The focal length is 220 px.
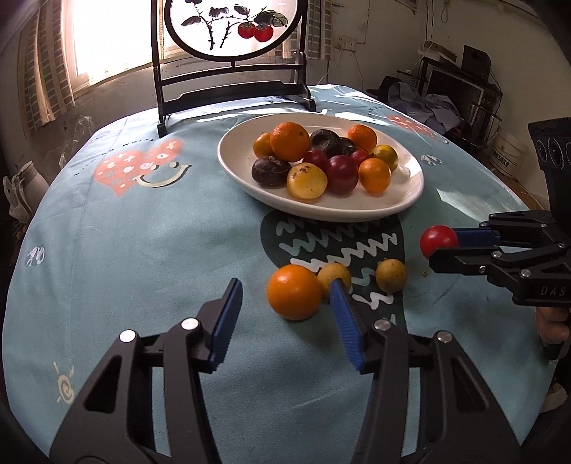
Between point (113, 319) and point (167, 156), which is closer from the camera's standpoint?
point (113, 319)

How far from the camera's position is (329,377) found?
0.112 meters

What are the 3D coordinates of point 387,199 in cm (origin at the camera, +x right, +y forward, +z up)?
(11.5, 22.7, 3.0)

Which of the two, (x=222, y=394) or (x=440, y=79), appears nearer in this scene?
(x=222, y=394)

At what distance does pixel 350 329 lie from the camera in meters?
0.081

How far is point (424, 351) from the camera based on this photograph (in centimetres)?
6.0

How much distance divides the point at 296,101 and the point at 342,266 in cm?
51.2

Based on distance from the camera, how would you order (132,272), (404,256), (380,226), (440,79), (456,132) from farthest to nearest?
(440,79) → (456,132) → (380,226) → (404,256) → (132,272)

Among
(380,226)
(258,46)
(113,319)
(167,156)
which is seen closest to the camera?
(113,319)

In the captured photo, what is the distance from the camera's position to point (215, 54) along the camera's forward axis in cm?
35.3

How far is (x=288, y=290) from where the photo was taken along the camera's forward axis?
127 mm

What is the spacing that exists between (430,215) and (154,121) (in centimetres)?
58.3

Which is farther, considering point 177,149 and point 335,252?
point 177,149

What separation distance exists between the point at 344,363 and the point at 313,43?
1.155m

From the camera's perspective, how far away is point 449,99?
917 mm

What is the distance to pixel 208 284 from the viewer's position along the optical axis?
0.154 meters

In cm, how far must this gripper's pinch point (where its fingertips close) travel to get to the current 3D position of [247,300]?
3.7

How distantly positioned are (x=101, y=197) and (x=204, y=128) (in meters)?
0.215

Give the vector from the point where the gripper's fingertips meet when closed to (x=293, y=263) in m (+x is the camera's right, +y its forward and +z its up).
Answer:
(0.007, 0.043, 0.005)

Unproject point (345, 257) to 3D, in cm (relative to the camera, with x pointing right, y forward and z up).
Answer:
(5.1, 17.9, -2.7)

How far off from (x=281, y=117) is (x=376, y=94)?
116.4cm

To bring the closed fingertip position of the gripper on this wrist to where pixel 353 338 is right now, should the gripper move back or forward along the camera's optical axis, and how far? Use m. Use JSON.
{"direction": "back", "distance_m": 0.055}

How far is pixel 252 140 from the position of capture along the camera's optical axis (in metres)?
0.298

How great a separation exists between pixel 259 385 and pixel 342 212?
135 mm

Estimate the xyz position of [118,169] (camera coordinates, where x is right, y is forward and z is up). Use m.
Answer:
(-0.249, 0.249, 0.084)

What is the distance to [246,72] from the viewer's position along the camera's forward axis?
2.959ft

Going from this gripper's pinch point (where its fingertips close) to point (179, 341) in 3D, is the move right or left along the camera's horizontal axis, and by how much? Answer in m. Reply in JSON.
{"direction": "left", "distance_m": 0.037}
